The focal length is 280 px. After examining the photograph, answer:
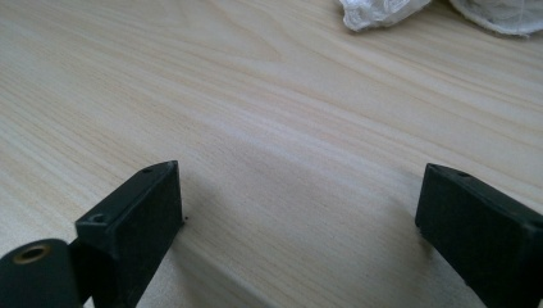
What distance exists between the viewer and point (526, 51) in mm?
142

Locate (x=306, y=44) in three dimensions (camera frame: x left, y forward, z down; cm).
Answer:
(-1.9, 14.4, -5.7)

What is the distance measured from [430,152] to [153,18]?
156 mm

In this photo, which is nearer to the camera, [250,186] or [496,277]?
[496,277]

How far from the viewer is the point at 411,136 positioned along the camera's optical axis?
0.385ft

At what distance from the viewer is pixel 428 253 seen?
9.4 centimetres

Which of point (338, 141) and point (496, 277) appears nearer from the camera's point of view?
point (496, 277)

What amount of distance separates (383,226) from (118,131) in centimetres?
11.2

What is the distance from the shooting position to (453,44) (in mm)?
145

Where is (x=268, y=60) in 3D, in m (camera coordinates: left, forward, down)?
(0.001, 0.138, -0.046)

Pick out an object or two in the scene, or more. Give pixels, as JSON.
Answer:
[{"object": "cloth", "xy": [386, 12]}]

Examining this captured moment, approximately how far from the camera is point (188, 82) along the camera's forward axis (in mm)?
131

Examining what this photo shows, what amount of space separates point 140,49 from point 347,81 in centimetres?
10.6

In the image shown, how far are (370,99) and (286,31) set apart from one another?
6.0 cm

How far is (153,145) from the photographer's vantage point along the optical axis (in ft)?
0.38

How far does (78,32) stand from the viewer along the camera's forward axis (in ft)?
0.49

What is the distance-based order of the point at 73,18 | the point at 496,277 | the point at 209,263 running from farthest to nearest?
1. the point at 73,18
2. the point at 209,263
3. the point at 496,277

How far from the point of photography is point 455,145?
11.5 cm
